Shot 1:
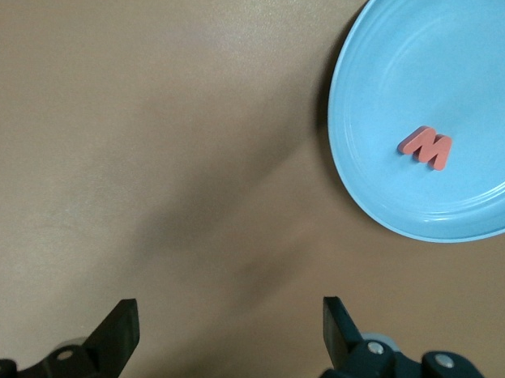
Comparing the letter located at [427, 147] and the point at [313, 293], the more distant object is the point at [313, 293].
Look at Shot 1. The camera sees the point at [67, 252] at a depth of 25.6 centimeters.
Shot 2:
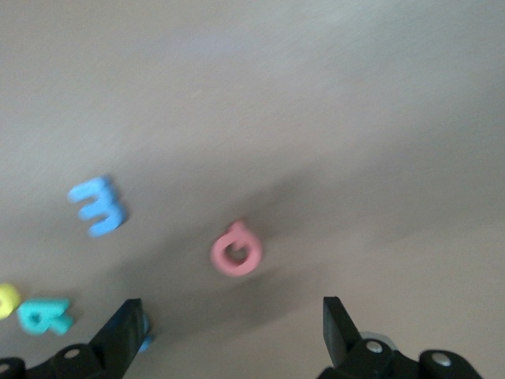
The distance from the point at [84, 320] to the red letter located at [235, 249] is 13.7 centimeters.
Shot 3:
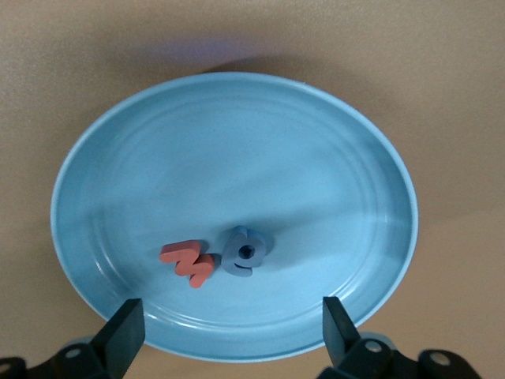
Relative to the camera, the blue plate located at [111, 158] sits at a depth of 15.5 centimeters.
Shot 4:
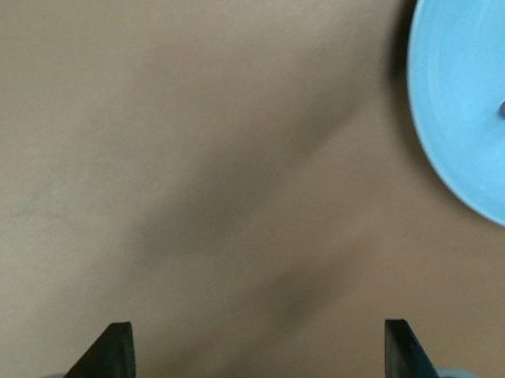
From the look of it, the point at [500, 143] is 22.2 centimeters from the camera.
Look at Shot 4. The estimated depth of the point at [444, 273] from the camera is 26.1 centimeters.
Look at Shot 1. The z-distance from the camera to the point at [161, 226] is 25.0 centimeters.
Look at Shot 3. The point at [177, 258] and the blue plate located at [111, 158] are 7.2 centimeters apart.
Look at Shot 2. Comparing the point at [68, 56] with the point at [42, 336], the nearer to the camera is the point at [68, 56].
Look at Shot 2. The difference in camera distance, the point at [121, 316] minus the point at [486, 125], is -6.1 centimeters.
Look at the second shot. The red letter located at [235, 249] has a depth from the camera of 21.6 centimeters.
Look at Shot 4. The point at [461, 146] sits 22.0 centimeters from the camera.
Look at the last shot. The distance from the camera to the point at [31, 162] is 25.1 centimeters.
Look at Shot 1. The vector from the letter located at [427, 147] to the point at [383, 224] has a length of 6.3 centimeters.
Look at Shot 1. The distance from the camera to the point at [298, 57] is 21.0 centimeters.
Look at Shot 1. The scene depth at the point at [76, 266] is 26.1 centimeters.
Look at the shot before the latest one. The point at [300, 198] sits 17.6 centimeters from the camera.
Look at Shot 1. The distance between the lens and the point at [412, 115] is 22.0 centimeters.
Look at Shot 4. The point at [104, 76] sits 23.0 centimeters from the camera.
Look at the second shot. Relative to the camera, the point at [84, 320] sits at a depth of 24.0 centimeters.
